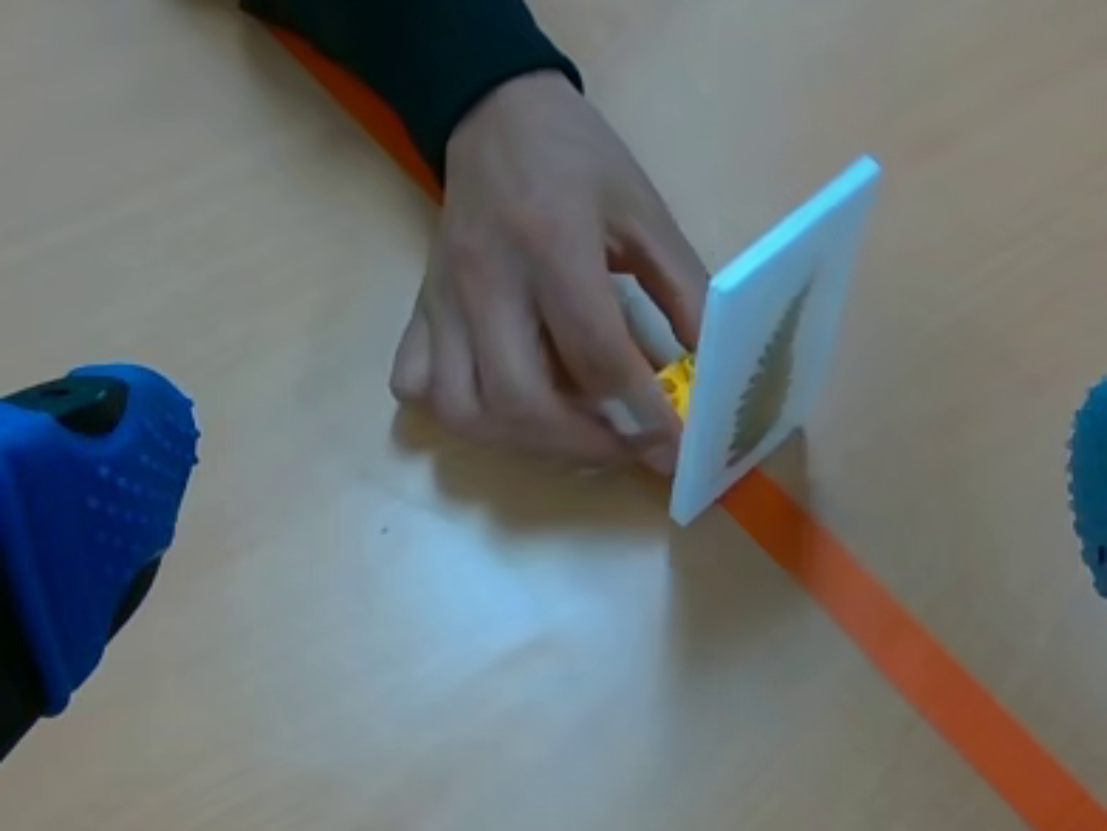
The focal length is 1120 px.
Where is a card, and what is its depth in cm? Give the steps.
Position in the image: (766, 354)
Edge pixels: (673, 516), (854, 164)
Size in the image = √((854 - 673)² + (516 - 164)²) = 396 px
Real size ≈ 11.3 cm
Depth = focal length × real size / size in the image = 1120 × 11.3 / 396 = 32.0 cm
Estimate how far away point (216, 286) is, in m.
0.390
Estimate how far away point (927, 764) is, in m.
0.295
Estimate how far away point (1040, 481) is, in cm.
35.0
